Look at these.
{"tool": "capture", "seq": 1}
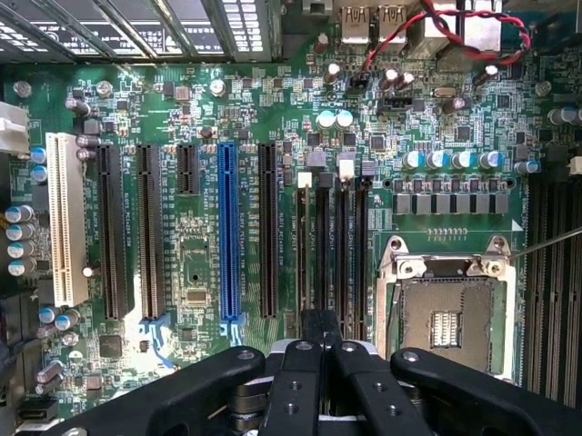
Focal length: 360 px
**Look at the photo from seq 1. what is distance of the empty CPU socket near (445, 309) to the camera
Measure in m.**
0.19

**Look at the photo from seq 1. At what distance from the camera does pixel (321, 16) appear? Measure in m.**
0.17

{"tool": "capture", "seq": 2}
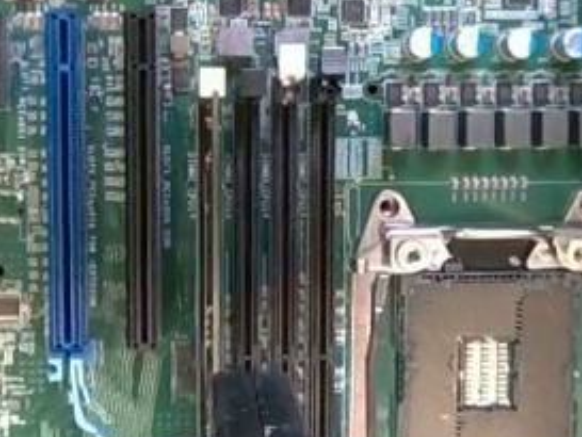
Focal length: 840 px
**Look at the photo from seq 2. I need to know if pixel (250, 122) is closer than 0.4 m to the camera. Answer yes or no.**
Yes

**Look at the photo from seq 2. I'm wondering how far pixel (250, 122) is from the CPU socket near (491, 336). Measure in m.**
0.09

